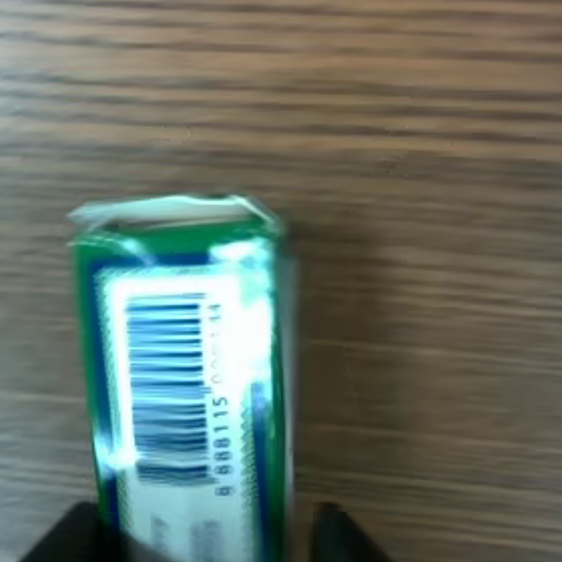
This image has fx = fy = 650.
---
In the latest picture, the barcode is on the left.
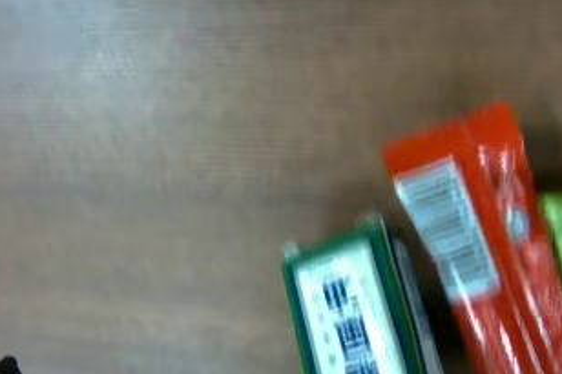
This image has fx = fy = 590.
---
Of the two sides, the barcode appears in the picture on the right.
